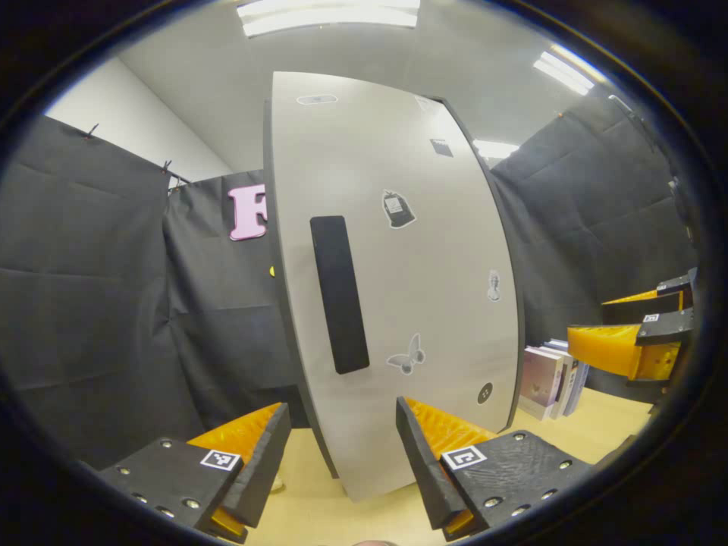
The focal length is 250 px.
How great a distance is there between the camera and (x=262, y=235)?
101.5 centimetres

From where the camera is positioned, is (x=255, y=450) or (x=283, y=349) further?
(x=283, y=349)

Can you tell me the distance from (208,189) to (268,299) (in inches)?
29.45

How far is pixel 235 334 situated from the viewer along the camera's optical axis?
33.23 inches

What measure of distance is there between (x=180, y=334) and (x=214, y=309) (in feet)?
0.670

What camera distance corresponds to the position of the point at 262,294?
930 mm

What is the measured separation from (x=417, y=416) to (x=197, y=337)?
99.6 centimetres

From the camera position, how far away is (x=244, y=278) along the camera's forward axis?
92.9 cm

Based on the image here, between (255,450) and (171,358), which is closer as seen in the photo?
(255,450)

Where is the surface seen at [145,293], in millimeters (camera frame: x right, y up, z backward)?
(-855, -87, -663)

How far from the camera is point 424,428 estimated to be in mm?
102

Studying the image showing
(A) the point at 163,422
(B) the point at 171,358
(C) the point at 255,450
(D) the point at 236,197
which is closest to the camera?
(C) the point at 255,450

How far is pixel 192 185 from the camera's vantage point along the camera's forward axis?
97.9cm

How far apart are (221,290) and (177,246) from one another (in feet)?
1.084

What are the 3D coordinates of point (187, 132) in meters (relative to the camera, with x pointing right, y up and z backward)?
(-1.698, 1.647, -1.542)

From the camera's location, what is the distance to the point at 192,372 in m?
0.742

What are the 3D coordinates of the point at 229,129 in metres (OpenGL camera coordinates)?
(-1.315, 1.705, -1.786)

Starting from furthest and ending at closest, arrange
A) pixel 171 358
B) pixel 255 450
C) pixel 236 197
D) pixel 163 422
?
1. pixel 236 197
2. pixel 171 358
3. pixel 163 422
4. pixel 255 450

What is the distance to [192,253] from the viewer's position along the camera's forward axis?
87.6 centimetres

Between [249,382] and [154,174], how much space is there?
1.249m

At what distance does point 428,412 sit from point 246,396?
97.5 centimetres

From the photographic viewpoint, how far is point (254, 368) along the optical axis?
829 mm

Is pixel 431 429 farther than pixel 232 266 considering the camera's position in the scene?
No
